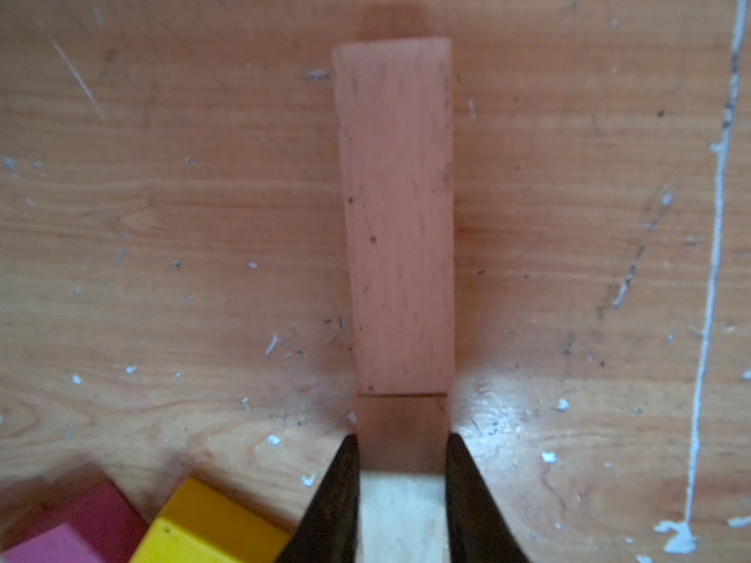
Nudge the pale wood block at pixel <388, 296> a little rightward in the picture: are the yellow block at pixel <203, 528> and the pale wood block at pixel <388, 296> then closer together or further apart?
further apart
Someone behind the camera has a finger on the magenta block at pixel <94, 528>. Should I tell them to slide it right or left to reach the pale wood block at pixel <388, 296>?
right
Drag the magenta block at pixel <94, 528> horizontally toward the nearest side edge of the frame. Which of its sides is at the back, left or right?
right
